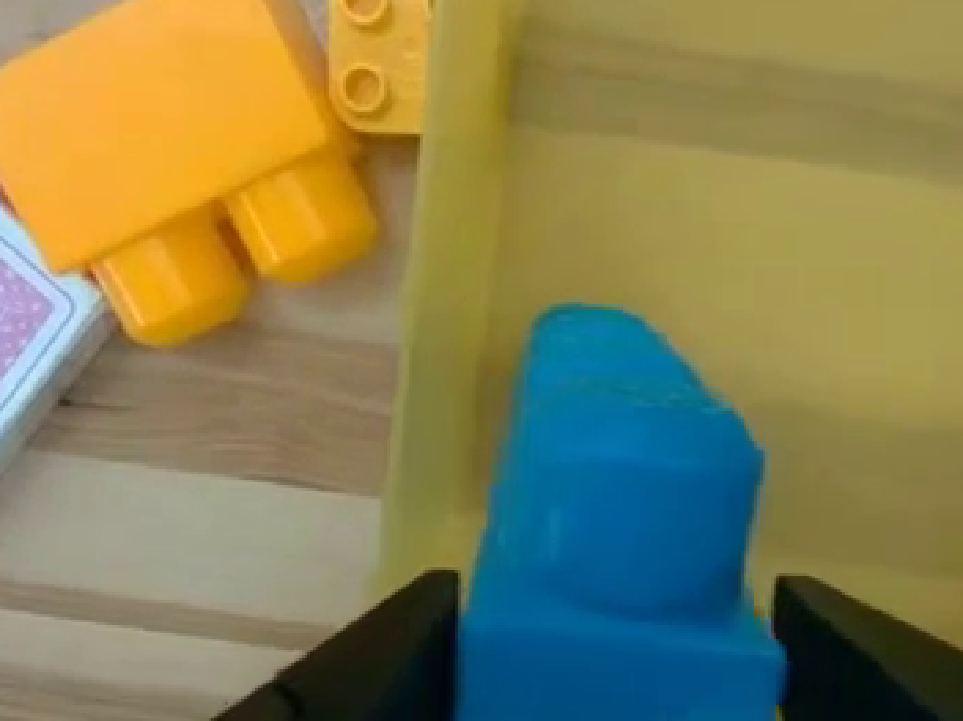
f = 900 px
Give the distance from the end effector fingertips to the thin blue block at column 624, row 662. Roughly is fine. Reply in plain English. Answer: The thin blue block at column 624, row 662 sits 1 in from the gripper's fingertips.
